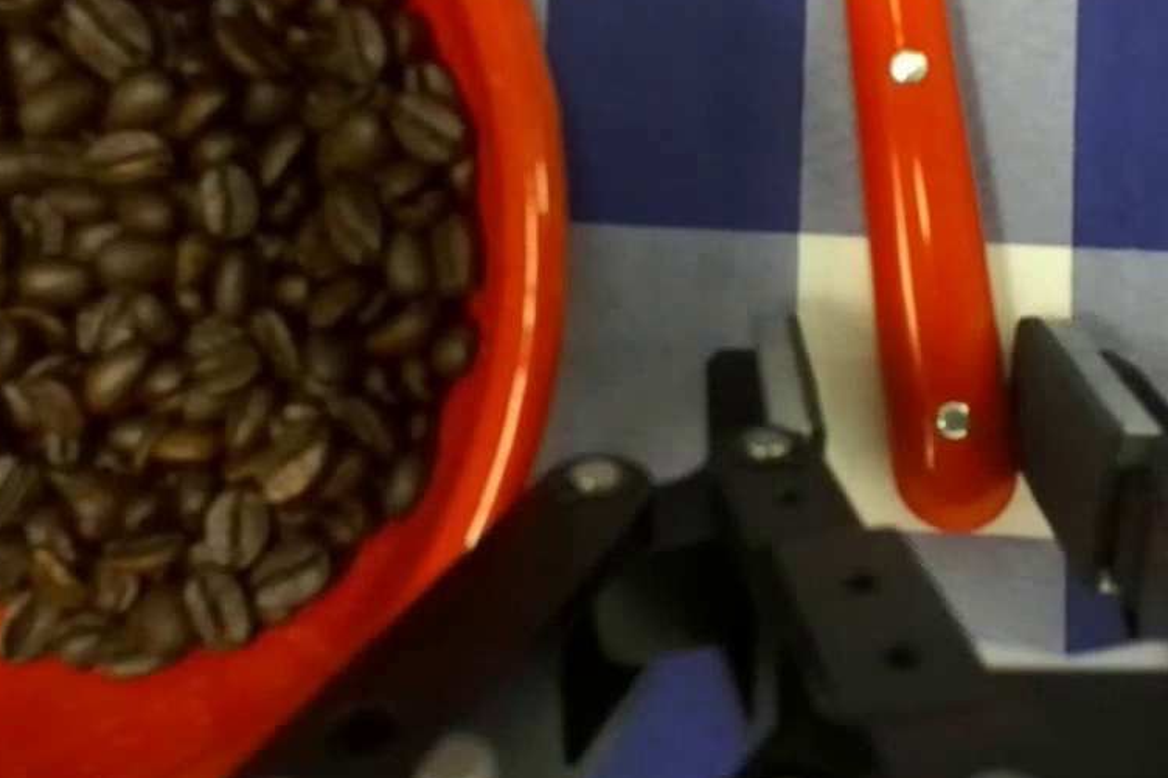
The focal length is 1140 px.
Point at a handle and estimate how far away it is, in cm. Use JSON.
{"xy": [921, 201], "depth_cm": 15.9}
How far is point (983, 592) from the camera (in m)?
0.169
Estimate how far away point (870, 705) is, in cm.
8.4
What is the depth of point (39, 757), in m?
0.151
